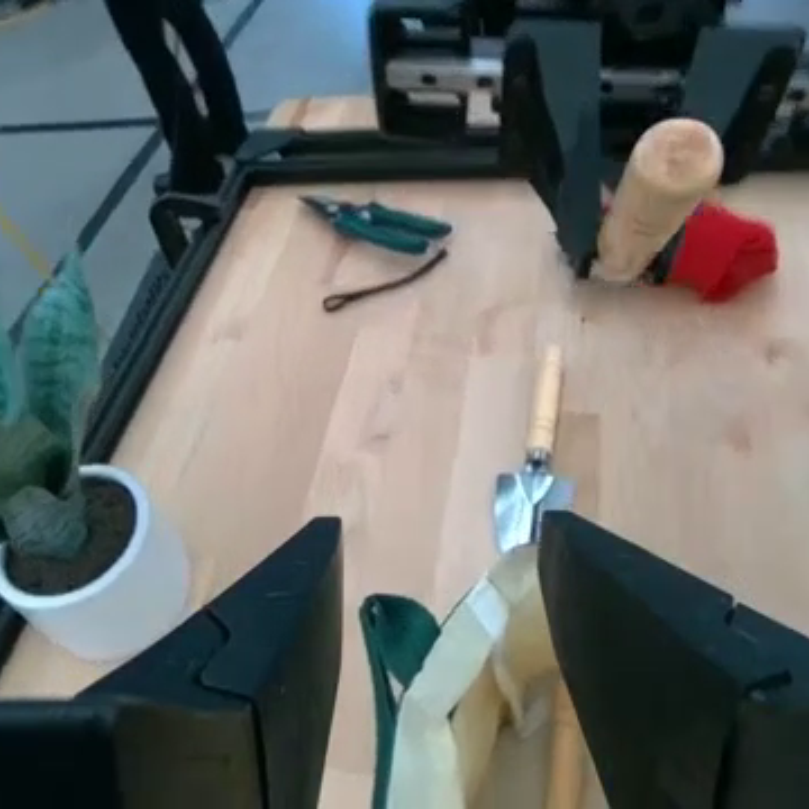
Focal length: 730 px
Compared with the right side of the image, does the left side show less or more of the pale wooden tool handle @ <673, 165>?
Less.
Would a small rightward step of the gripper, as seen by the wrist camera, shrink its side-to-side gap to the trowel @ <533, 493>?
Yes.
